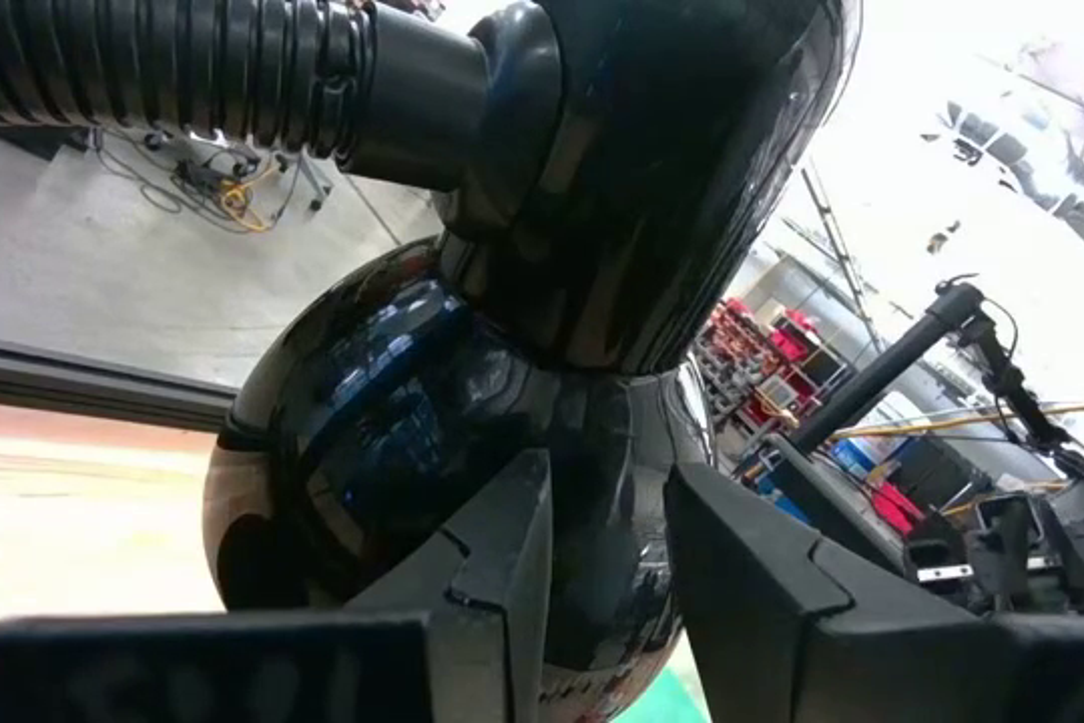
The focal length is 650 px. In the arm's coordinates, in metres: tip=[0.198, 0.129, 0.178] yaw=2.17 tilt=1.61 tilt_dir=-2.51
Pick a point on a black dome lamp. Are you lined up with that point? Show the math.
Black dome lamp: at (432, 462)
Where the gripper would land if lowered vertically: (614, 482)
Offset right in the picture ≈ -0.026 m
Offset up in the picture ≈ -0.003 m
Picture right, in the arm's axes = (cos(yaw), sin(yaw)) = (cos(2.17), sin(2.17)) = (-0.564, 0.826)
Picture up, in the arm's axes = (-sin(yaw), cos(yaw)) = (-0.826, -0.564)
Move = offset right · picture right + offset up · picture up = -0.026 · (-0.564, 0.826) + (-0.003) · (-0.826, -0.564) = (0.017, -0.020) m
Goal = tip + move = (0.198, 0.129) + (0.017, -0.020) = (0.215, 0.109) m
Distance to move = √(0.017² + (-0.020)²) = 0.026 m
Lined up (within 0.02 m)? 0.026 ≥ 0.02, so no
